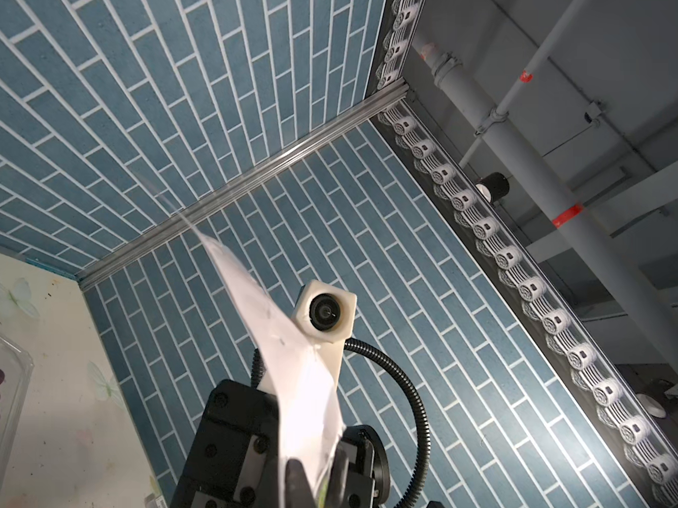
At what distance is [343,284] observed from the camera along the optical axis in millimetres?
836

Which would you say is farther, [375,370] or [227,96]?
[375,370]

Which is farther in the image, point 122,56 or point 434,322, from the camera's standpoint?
point 434,322

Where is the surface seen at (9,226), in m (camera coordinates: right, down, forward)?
(-0.588, -0.048, 0.524)

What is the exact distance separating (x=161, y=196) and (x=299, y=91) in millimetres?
382

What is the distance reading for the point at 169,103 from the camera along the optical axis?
0.565 metres

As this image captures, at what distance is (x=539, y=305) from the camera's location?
0.853 meters

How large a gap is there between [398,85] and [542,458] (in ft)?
2.918

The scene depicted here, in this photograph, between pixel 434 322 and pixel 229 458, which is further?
pixel 434 322

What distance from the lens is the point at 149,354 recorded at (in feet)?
2.402

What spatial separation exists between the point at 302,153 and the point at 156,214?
1.322 feet

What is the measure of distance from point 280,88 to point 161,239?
1.443 ft

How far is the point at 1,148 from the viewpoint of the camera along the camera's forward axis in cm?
42.8

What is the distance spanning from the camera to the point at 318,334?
20.0cm

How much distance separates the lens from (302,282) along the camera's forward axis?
827 mm

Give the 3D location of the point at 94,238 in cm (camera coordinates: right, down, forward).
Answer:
(-55.0, -3.3, 68.8)

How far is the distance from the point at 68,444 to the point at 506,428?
2.743 ft

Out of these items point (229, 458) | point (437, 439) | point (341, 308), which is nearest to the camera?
point (229, 458)

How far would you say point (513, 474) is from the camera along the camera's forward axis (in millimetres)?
756

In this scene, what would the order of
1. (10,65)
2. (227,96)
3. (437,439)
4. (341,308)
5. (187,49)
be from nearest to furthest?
(341,308) < (10,65) < (187,49) < (227,96) < (437,439)

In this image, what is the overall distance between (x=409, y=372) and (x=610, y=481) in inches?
17.03

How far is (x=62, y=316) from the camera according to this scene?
592 mm

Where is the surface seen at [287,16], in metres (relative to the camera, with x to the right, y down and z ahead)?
(-0.093, -0.378, 0.595)
